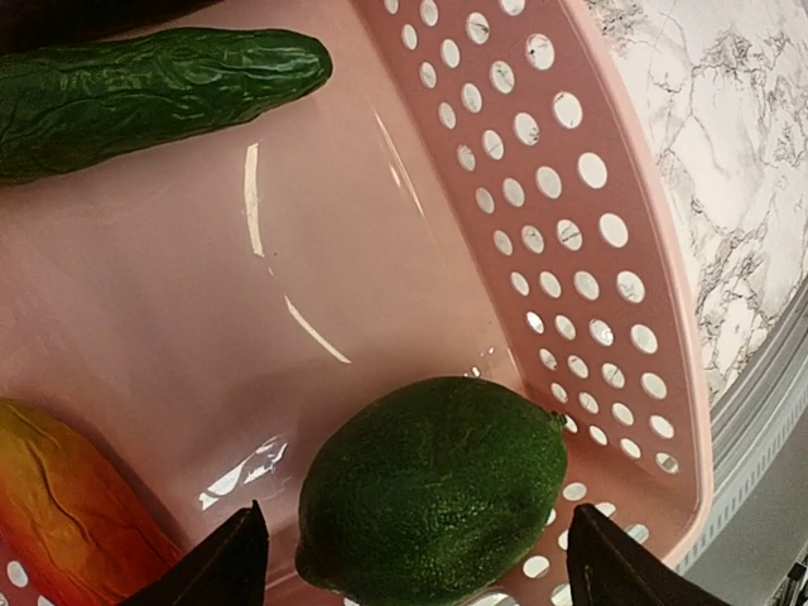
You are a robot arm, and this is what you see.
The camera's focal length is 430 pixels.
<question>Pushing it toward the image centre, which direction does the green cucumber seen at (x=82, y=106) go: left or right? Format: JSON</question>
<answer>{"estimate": "right"}</answer>
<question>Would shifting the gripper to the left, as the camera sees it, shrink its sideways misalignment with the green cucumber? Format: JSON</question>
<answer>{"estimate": "yes"}</answer>
